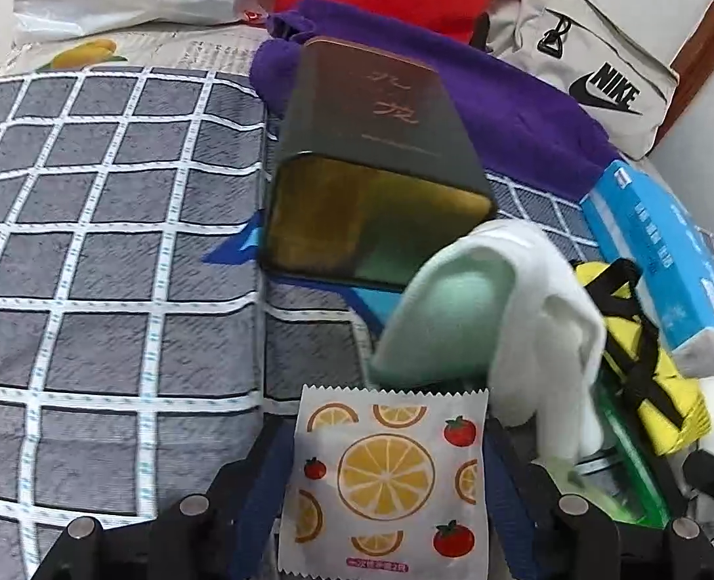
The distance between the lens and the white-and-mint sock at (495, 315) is 5 in.
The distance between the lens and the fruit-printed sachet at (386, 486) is 4 in.
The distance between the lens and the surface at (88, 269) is 5 in.
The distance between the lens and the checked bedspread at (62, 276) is 5 in.
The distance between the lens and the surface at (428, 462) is 4 in.
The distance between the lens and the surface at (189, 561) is 2 in.
